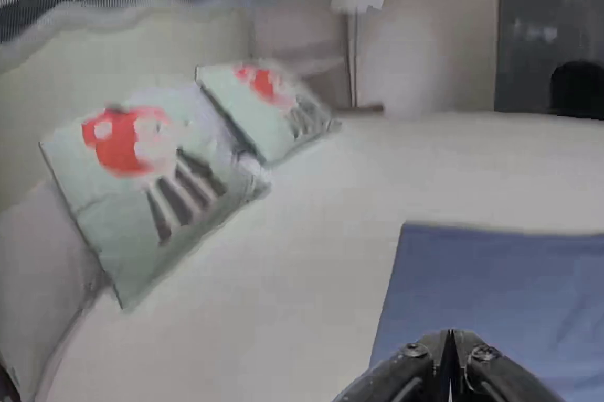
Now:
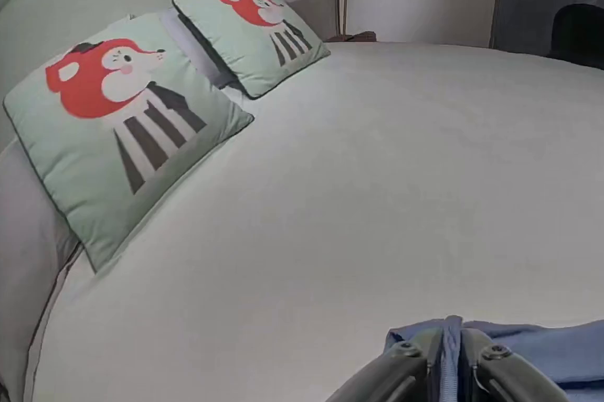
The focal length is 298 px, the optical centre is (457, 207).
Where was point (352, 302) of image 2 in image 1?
[355, 344]
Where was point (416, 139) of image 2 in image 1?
[417, 204]
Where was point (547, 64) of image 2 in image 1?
[545, 120]
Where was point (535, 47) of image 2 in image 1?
[535, 106]
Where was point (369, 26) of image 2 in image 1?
[378, 96]
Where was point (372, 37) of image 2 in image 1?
[381, 107]
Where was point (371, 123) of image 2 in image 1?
[377, 190]
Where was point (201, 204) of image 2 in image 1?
[223, 259]
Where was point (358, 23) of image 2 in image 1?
[368, 94]
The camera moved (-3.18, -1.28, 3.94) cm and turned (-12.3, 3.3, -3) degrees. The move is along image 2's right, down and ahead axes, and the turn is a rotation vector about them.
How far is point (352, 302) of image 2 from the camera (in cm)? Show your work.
Same point in image 1: (355, 344)
Lens distortion: too large to triangulate
Estimated depth ~ 25.4 cm
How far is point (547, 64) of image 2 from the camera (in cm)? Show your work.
Same point in image 1: (545, 120)
Lens distortion: too large to triangulate
Estimated depth ~ 99.9 cm
